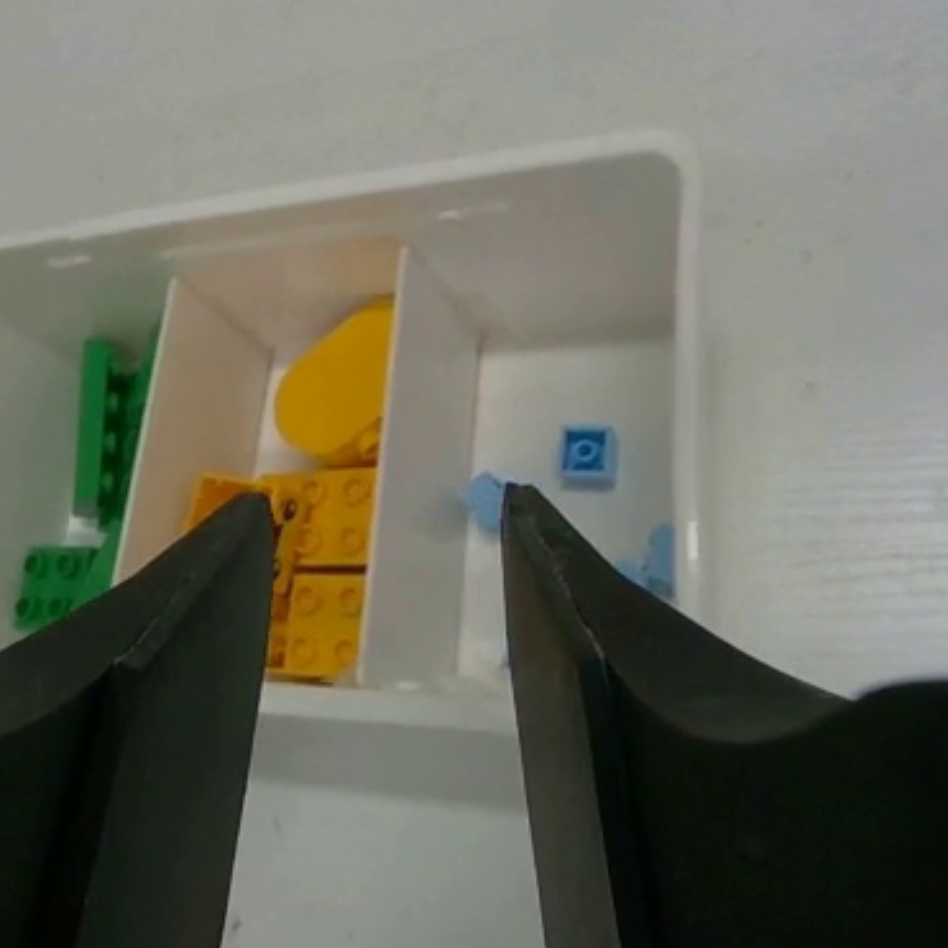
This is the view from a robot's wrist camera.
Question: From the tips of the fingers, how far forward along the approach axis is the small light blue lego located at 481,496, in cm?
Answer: Approximately 9.2 cm

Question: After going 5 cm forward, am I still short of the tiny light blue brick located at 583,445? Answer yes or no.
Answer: Yes

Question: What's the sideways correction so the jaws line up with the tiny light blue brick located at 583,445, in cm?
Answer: Right by 5.6 cm

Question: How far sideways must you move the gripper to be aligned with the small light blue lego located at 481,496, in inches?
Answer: Right by 1.0 in

